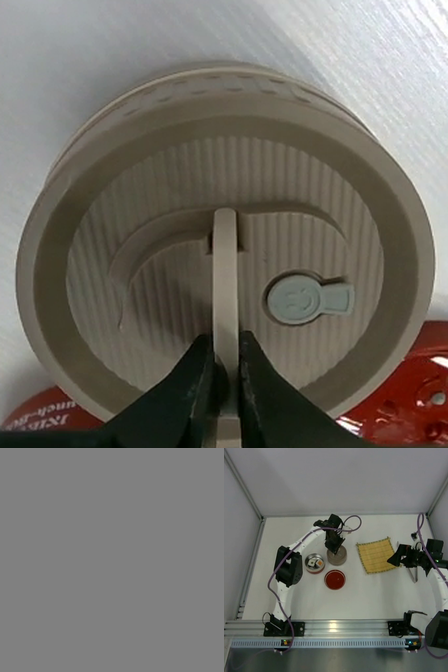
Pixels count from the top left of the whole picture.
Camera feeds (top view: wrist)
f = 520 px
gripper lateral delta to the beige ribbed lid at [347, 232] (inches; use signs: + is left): -1.3
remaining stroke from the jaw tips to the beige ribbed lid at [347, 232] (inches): 0.7
